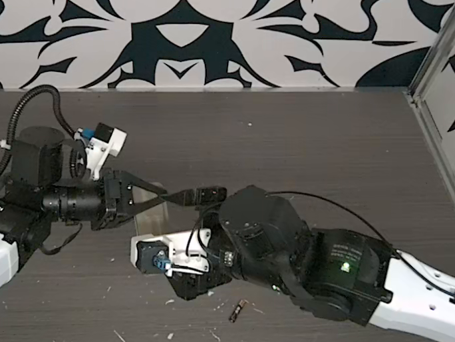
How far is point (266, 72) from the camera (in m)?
1.24
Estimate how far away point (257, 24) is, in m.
1.14
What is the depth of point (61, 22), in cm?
112.2
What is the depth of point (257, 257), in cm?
51.1
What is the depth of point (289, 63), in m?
1.22
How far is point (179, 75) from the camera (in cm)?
124.3
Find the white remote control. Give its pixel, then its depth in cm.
(155, 221), 71.0 cm
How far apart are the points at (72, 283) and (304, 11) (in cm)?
75.3
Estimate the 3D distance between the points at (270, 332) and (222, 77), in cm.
61.7
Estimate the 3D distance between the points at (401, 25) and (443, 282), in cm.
83.0
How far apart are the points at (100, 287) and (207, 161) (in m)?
0.36
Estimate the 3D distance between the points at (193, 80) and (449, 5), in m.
0.58
